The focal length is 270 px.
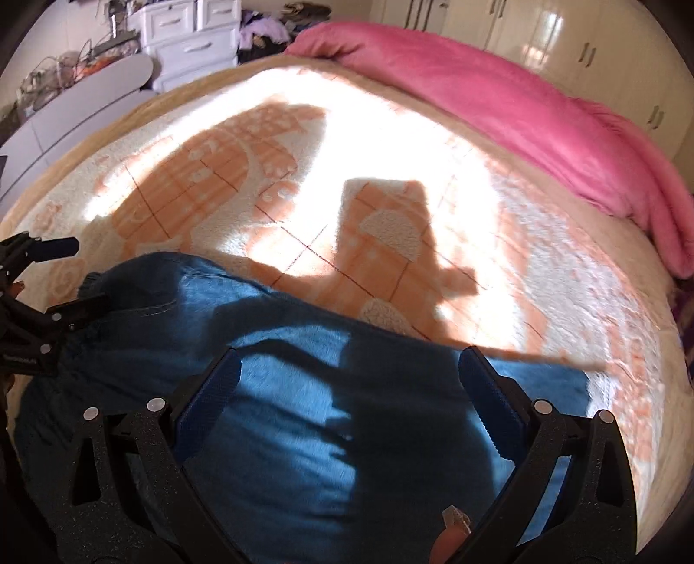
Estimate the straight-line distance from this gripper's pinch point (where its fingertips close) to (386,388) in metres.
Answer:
0.045

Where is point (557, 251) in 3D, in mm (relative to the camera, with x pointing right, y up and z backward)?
(275, 32, -268)

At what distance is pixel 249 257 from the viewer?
0.199 meters

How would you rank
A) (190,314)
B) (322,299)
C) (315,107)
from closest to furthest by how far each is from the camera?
(190,314), (322,299), (315,107)

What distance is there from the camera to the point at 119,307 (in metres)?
0.142

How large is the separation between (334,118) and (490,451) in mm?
431

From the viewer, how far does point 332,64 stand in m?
0.570

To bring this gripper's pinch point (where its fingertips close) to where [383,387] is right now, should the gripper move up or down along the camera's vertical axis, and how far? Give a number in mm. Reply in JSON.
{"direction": "down", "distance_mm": 31}

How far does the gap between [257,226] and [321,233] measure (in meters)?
0.056

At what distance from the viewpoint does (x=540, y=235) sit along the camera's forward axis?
0.277 m

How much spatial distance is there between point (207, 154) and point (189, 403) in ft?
0.985

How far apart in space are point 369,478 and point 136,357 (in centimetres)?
16.2

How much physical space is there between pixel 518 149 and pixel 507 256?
0.358 m

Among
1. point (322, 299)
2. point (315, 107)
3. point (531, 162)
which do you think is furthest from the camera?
point (531, 162)

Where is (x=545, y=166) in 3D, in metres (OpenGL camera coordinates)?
(0.422, 0.232, -0.417)

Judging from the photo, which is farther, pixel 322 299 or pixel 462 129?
pixel 462 129

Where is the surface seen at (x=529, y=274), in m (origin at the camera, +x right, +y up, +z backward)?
(0.193, 0.001, -0.234)

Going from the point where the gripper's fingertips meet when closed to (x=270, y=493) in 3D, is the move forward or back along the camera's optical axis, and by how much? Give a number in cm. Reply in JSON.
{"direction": "back", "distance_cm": 2.2}

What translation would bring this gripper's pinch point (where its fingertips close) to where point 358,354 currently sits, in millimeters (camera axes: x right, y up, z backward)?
(6, -12, -30)

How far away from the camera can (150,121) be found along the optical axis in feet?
1.041

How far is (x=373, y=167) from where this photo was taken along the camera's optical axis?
0.944ft

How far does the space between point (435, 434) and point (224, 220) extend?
0.234m

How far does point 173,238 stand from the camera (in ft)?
0.649

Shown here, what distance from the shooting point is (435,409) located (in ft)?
0.478

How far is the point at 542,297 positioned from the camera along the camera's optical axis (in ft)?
0.720

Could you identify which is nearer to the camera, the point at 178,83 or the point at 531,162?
the point at 531,162

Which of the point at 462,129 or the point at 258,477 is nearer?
the point at 258,477
